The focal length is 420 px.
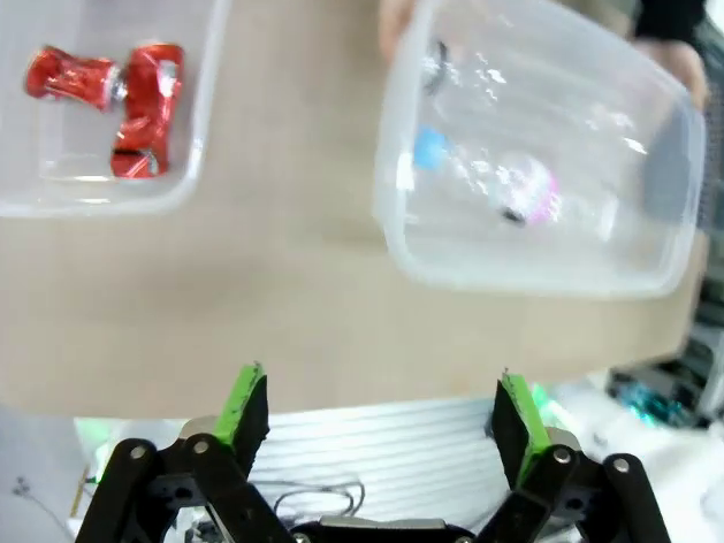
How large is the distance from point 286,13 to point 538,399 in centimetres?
80.9

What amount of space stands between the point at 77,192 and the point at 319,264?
263 millimetres

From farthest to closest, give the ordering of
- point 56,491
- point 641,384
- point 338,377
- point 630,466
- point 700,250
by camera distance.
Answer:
point 641,384 → point 56,491 → point 700,250 → point 338,377 → point 630,466

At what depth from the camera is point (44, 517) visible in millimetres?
1181

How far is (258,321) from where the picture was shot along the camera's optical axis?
1.408ft

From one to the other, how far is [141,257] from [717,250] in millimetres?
1893

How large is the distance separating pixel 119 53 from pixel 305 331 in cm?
35.4

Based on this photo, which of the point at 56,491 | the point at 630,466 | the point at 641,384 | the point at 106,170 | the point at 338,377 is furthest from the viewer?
the point at 641,384

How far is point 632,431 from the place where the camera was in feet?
1.967

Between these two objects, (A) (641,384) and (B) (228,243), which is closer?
(B) (228,243)

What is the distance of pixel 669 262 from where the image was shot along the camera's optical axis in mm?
343

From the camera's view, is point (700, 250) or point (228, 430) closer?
point (228, 430)

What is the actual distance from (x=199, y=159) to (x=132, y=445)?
335 millimetres

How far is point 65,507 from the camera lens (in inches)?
47.43

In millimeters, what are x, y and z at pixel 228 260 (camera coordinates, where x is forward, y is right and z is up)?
(405, -134, 11)

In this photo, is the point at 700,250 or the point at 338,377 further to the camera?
the point at 700,250

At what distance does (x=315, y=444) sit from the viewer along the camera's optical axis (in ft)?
2.145

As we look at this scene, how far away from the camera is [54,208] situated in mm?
336

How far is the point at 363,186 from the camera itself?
42.7 centimetres

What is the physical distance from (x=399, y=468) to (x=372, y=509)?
10.8cm

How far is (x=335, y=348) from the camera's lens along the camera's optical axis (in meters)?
0.463

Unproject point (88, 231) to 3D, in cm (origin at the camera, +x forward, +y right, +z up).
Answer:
(35.3, -27.3, 4.1)

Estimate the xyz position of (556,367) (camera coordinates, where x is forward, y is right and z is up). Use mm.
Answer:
(583, 299, -147)
